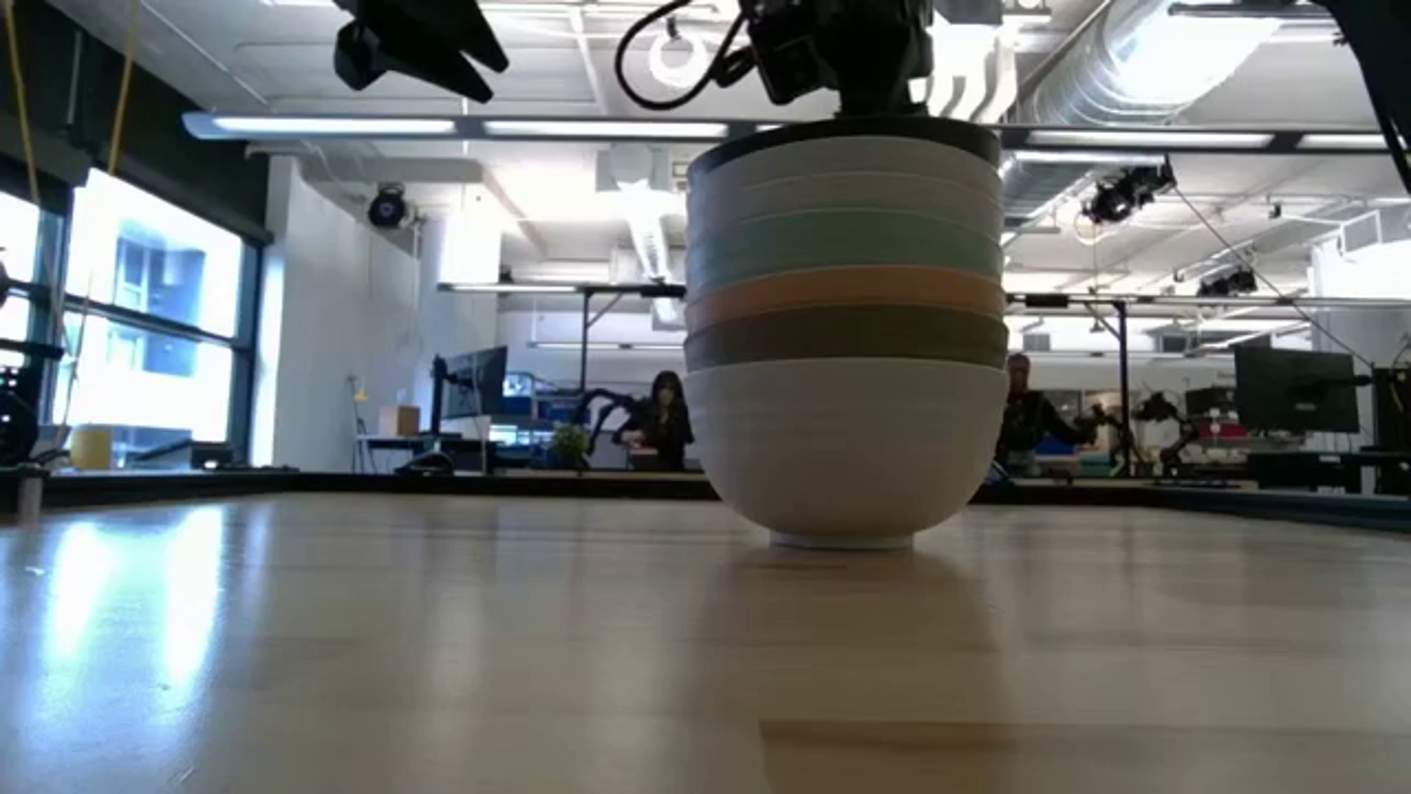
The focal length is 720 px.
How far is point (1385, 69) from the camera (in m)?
0.411
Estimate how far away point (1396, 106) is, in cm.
41.4
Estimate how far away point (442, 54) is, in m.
0.483
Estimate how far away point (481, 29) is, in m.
0.448
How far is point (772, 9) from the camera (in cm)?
44.6
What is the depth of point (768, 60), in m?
0.471
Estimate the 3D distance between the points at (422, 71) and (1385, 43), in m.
0.576
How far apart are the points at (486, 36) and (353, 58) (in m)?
0.106
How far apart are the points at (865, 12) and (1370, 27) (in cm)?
28.9
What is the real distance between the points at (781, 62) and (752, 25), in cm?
3.0
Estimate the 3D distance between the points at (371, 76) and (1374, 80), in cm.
64.4
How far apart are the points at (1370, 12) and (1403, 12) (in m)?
0.018
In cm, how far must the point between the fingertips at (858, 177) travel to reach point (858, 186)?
1.1
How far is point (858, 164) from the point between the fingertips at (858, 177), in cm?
1.4
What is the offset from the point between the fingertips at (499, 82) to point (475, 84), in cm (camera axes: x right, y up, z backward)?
-1.9, 0.2, -0.9
